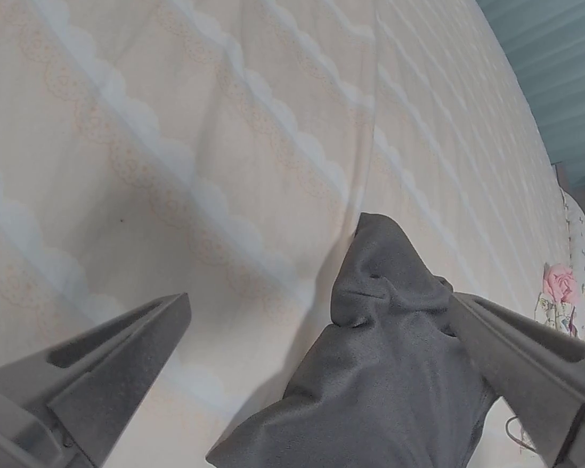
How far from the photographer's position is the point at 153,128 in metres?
0.128

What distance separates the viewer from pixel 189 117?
139mm

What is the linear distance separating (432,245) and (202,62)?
0.261 m

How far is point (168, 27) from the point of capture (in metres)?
0.129

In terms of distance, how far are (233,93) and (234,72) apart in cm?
1.5

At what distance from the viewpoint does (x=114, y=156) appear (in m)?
0.118

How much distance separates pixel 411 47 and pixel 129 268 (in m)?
0.382

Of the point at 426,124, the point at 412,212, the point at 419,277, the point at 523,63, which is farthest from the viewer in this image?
the point at 523,63

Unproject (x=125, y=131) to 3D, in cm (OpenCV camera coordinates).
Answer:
(-8.4, -4.7, 12.0)

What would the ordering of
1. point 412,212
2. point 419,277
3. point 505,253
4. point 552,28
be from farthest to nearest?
1. point 552,28
2. point 505,253
3. point 412,212
4. point 419,277

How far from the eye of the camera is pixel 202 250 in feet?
0.468

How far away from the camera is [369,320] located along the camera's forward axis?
0.189m

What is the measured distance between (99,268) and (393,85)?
11.41 inches

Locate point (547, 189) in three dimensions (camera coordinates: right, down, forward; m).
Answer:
(0.982, -0.114, 0.806)

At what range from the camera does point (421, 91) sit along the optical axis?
0.925 ft

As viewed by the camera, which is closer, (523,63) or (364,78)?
(364,78)

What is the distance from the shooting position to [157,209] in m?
0.130

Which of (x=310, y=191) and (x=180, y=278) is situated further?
(x=310, y=191)

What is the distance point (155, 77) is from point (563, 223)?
5.196 ft

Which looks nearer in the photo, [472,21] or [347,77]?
[347,77]

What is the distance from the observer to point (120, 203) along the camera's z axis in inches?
4.72

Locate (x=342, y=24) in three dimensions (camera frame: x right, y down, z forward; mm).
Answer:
(47, -200, 215)

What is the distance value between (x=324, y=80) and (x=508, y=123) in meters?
0.635
